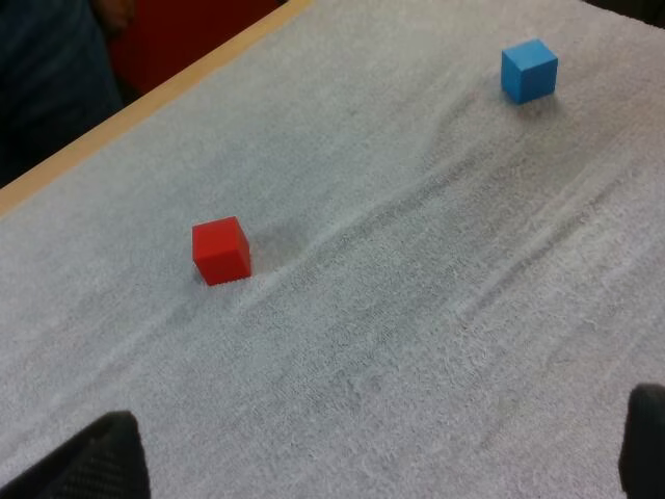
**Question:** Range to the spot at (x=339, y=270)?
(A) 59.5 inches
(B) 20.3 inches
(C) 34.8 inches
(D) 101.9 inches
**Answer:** B

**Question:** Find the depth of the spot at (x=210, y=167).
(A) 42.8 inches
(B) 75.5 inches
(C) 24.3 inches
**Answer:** C

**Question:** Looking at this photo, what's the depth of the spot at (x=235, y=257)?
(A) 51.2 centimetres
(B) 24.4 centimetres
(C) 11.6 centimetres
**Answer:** A

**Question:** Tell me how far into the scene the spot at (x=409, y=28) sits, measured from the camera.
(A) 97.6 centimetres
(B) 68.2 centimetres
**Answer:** B

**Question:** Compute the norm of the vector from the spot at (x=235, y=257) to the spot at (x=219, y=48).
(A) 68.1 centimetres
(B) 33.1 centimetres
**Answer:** B

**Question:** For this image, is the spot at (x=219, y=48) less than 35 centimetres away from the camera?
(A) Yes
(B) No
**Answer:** B

